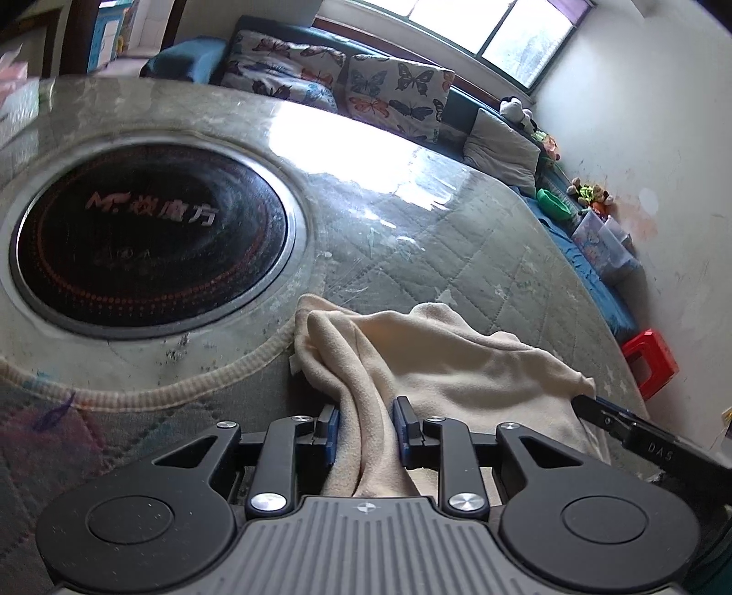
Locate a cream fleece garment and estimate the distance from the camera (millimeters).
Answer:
(449, 362), 203 millimeters

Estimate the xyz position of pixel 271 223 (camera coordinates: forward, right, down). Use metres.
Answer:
(0.254, -0.077, -0.078)

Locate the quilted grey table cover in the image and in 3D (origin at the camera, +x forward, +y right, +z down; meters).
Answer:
(435,238), at (0.341, 0.070, -0.086)

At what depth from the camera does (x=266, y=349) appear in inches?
7.18

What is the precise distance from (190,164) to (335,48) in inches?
69.47

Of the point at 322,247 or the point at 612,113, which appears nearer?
the point at 322,247

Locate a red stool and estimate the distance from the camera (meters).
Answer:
(650, 362), 1.210 meters

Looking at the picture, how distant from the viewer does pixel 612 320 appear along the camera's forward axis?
52.14 inches

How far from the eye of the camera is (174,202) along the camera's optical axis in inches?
8.76

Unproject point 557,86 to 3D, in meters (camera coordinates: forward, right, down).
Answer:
(2.117, 1.684, -2.092)

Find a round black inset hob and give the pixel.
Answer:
(151, 243)

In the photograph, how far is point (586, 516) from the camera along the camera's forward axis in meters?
0.046

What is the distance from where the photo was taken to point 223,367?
6.49 inches

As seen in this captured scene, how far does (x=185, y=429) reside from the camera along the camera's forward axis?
0.136 m

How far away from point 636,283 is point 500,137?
4.188 ft

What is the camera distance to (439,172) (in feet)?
1.606

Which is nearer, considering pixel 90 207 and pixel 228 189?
pixel 90 207

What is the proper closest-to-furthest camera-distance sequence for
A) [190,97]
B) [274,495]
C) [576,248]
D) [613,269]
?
[274,495], [190,97], [613,269], [576,248]

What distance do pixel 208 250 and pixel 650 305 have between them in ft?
7.240

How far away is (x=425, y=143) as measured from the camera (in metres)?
1.742

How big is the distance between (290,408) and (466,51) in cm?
311.2
